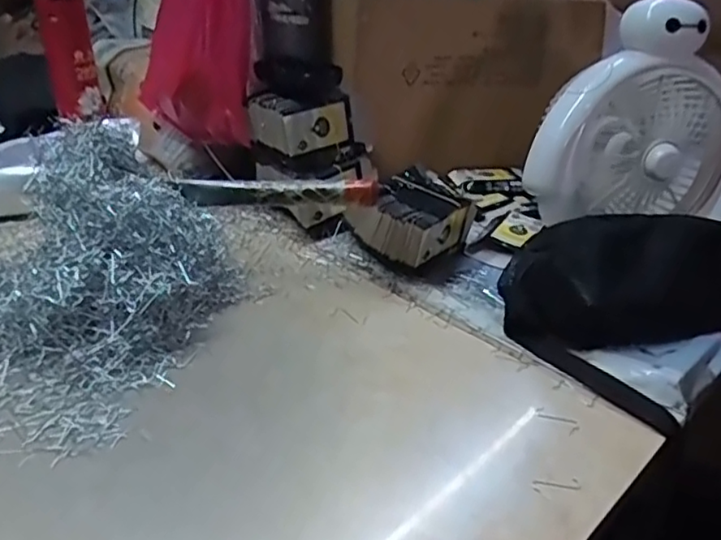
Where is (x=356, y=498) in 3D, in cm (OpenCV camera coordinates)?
(-0.3, 15.2, 42.3)

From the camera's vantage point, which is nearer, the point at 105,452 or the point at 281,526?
the point at 281,526

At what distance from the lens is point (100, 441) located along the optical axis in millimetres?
454

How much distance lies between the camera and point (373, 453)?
452 millimetres

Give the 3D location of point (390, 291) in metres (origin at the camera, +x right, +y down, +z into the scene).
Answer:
(0.030, 0.022, 0.649)

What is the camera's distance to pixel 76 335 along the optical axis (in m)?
0.521

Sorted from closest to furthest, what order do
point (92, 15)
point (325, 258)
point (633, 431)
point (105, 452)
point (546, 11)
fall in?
point (105, 452)
point (633, 431)
point (325, 258)
point (546, 11)
point (92, 15)

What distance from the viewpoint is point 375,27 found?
0.811 meters

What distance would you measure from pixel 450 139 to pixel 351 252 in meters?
0.346

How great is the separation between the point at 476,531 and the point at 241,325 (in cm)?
28.7

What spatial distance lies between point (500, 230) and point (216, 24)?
0.409 meters

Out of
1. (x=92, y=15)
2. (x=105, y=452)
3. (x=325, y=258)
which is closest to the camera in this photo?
(x=105, y=452)

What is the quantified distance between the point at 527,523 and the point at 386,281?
0.307 meters

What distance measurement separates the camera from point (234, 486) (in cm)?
42.9

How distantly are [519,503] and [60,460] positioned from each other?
0.316 m

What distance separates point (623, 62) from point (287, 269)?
41.2 cm

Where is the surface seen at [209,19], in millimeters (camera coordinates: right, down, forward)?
(-174, -288, 729)

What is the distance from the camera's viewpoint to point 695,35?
62.3cm

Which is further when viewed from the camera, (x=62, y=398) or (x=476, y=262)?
(x=476, y=262)

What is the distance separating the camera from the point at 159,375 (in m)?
0.517

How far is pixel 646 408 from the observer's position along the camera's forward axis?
1.680 ft

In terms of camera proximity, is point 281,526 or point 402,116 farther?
point 402,116

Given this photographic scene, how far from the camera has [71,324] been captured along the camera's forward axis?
522 mm
